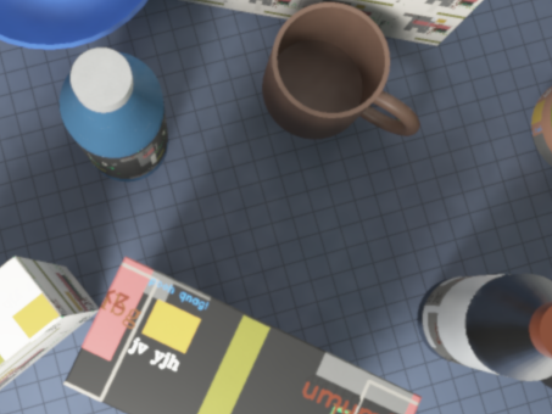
The distance between the lens and the mug at x=332, y=74 is 60.8 centimeters.
The 3D distance between the mug at x=332, y=74 and the bottle at x=116, y=113 comes to 21.6 centimeters.
Looking at the point at x=116, y=351 and the bottle at x=116, y=113, what sits nearer the lens is the point at x=116, y=351.
The point at x=330, y=31 has a depth from the camera of 58.6 centimeters.
The camera's distance to the box at x=240, y=386 comes out to 37.7 centimeters.
